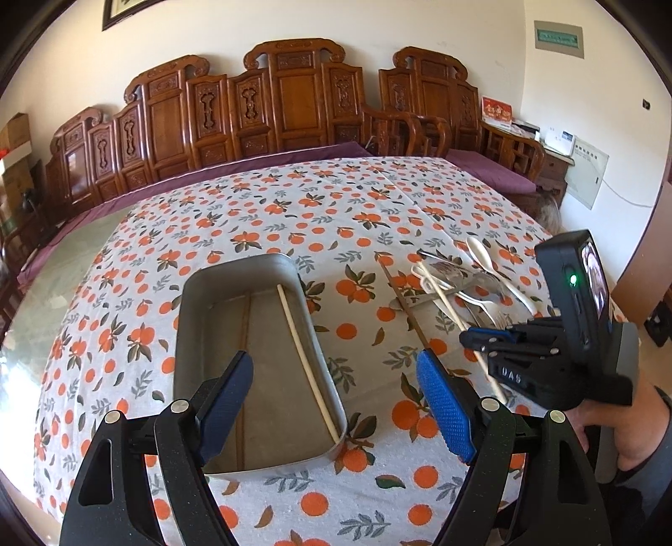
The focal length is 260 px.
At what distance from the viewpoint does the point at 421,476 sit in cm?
15.9

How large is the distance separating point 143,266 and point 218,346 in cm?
25.5

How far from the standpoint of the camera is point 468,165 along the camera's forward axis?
3.260ft

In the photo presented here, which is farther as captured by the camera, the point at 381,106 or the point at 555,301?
the point at 381,106

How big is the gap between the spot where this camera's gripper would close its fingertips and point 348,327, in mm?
142

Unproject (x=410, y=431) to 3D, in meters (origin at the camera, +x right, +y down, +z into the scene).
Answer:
(0.063, 0.124, 0.188)

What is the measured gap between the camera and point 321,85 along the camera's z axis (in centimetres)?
104.3

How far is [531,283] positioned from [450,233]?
6.46 inches

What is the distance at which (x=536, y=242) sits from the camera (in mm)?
399

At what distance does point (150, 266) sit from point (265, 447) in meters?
0.35

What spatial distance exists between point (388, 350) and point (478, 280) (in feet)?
0.55

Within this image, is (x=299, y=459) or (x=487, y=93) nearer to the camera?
(x=299, y=459)

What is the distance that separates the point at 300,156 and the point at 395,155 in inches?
16.93

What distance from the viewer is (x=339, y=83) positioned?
1.05 meters

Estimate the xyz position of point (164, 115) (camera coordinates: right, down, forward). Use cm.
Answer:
(-89.9, -89.7, 91.4)

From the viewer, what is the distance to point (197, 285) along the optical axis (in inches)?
10.16

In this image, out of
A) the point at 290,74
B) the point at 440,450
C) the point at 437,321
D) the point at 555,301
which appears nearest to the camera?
the point at 555,301

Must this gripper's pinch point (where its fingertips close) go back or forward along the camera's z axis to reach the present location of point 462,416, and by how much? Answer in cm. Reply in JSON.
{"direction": "back", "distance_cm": 6.0}

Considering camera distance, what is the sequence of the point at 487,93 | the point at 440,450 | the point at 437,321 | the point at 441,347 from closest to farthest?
the point at 440,450 → the point at 441,347 → the point at 437,321 → the point at 487,93

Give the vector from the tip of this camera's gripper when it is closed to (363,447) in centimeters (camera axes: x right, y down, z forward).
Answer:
(2.3, 9.7, 5.1)

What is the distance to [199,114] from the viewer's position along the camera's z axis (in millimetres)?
976

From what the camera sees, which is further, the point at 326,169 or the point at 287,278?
the point at 326,169

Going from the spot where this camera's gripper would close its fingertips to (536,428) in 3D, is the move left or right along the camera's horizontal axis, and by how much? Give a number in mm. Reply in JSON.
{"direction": "right", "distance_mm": 73}

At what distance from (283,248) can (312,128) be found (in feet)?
3.58

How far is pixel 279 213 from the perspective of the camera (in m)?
0.45

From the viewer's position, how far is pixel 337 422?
7.59 inches

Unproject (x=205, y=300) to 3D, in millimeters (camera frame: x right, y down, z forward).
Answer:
(-152, 17, 275)
